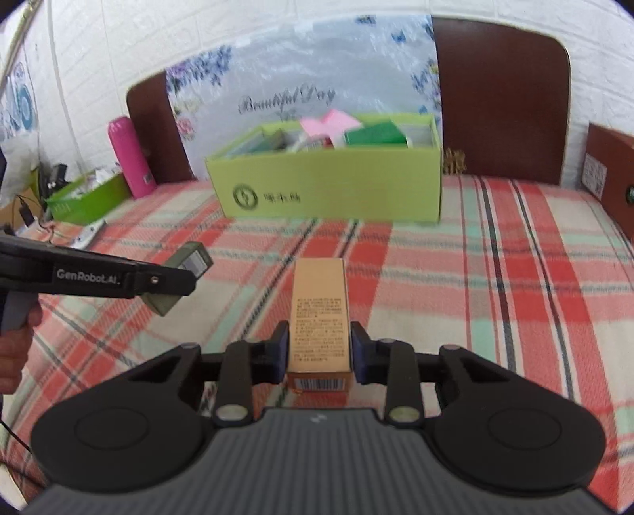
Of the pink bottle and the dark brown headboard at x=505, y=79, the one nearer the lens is the dark brown headboard.
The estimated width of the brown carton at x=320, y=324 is 27 millimetres.
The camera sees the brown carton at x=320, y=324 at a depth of 132 millimetres.
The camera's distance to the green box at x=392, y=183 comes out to 288 millimetres.
